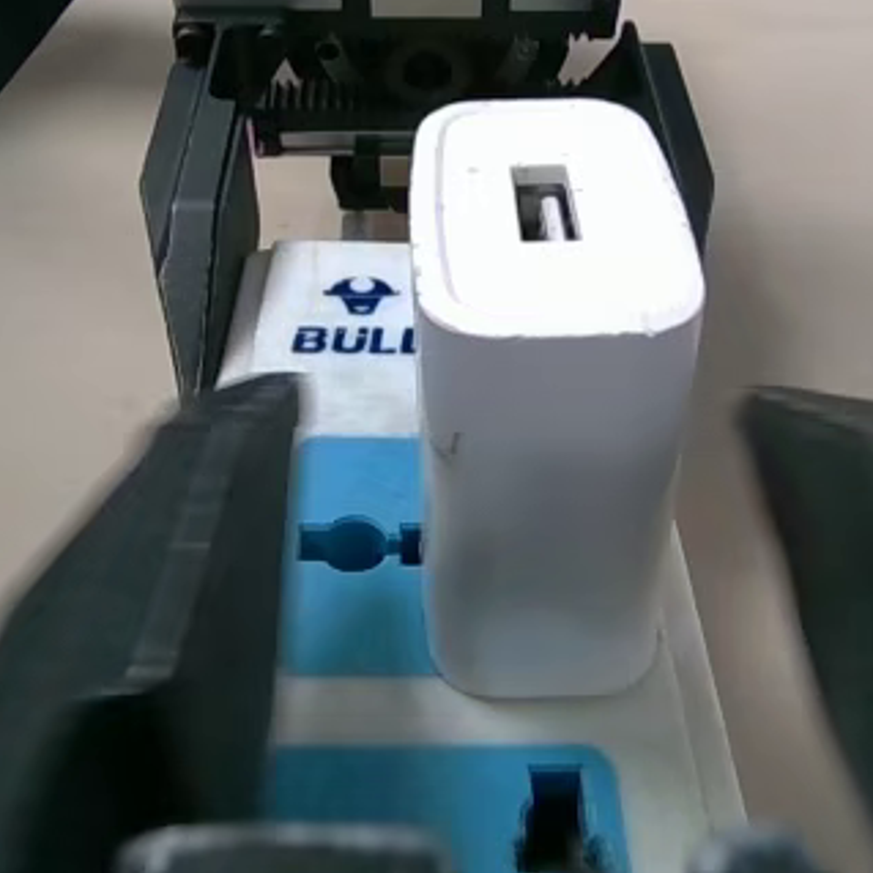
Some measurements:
The estimated width of the charger is one inch.
